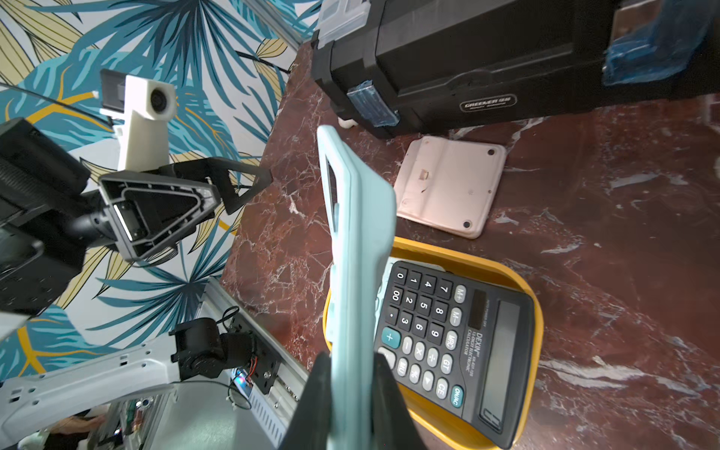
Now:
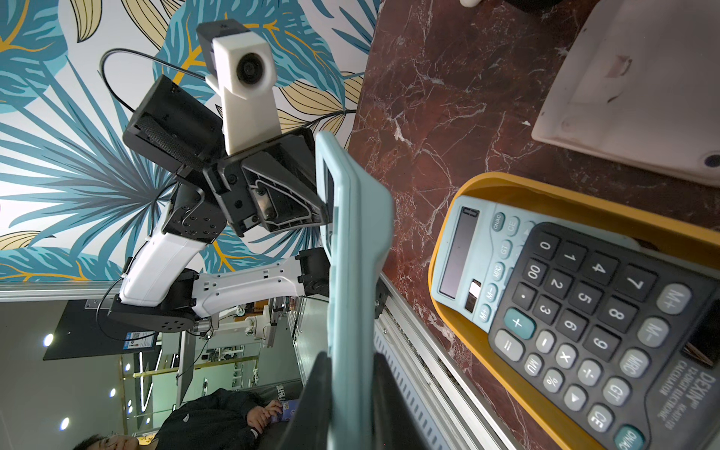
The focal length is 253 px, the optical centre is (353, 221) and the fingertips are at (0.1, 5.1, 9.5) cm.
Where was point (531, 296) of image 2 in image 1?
[396, 314]
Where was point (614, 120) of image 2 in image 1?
[425, 202]
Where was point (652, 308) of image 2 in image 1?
[453, 302]
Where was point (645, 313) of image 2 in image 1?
[451, 306]
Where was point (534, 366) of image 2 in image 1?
[403, 367]
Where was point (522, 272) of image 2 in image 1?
[389, 297]
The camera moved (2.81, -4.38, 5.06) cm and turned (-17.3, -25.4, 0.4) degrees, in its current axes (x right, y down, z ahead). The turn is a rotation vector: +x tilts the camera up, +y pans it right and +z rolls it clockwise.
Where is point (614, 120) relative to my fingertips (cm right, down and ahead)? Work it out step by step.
Match in image 1: (425, 202)
Lens distortion: small, but non-square pixels can throw off triangulation
Estimated depth ≈ 20.1 cm
Right of the camera ≈ 20.8 cm
Down from the camera ≈ -7.5 cm
From the fingertips = (right, down, depth) − fingertips = (20.8, -7.5, 20.1) − (0.1, 5.1, 9.5) = (20.7, -12.6, 10.6) cm
Is that point where the fingertips would close? no
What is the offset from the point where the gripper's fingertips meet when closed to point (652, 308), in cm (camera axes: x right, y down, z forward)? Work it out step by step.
Match in image 1: (453, 302)
Lens distortion: small
Corrected for the turn = (453, 302) rotated by (17.3, 25.4, -0.4) degrees = (612, 234)
Shift in y = 234 − 308 = -74 px
Pixels from centre = 234 − 221 = 13 px
Depth = (focal length × move down − pixels from centre × move ahead) / shift = (253 × (-4.38) − 13 × 5.06) / (-74) = (-1108.14 − 65.78) / (-74) = -1173.92 / (-74) = 15.9 cm
Right of the camera ≈ 18.8 cm
Down from the camera ≈ 5.1 cm
From the fingertips = (right, down, depth) − fingertips = (18.8, 5.1, 15.9) − (0.1, 5.1, 9.5) = (18.7, 0.0, 6.4) cm
Is that point where the fingertips would close? no
